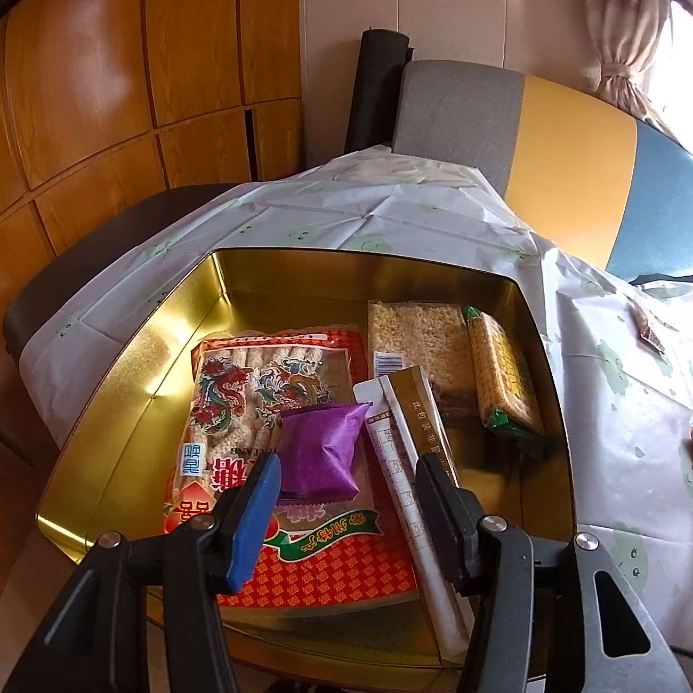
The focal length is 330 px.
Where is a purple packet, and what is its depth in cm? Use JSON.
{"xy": [320, 451], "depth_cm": 15.9}
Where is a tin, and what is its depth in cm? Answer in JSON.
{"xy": [125, 426], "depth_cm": 19.7}
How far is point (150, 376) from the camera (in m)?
0.223
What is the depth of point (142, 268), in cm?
36.9
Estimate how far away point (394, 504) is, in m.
0.158
